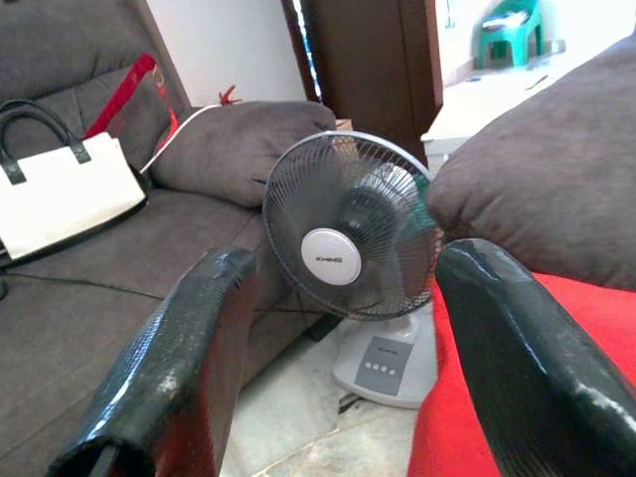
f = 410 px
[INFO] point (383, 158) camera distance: 60.1 centimeters
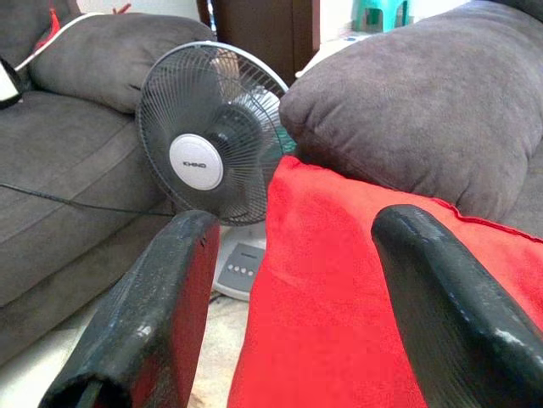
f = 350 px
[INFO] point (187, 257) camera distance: 7.2 centimeters
